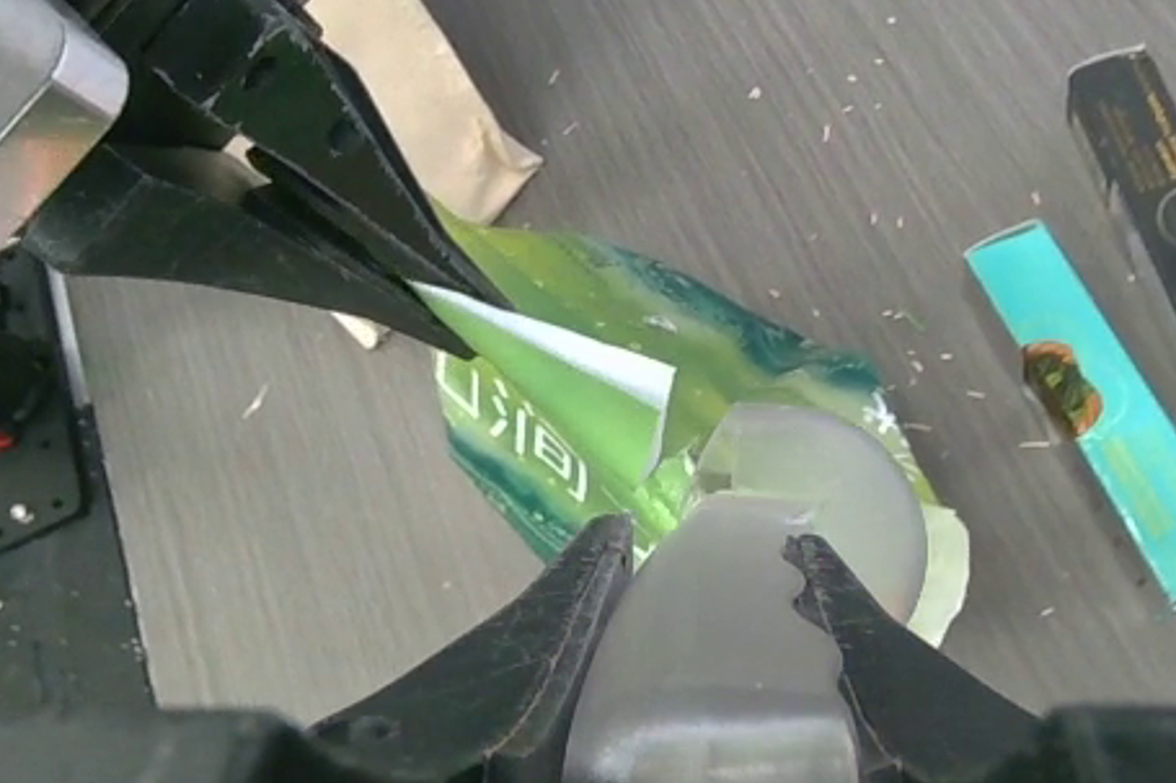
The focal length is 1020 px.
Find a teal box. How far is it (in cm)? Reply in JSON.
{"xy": [1086, 381], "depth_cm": 45.6}
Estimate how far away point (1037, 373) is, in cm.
46.5
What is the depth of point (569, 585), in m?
0.115
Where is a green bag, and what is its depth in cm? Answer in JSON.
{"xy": [593, 399], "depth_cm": 26.0}
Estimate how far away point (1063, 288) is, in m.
0.470
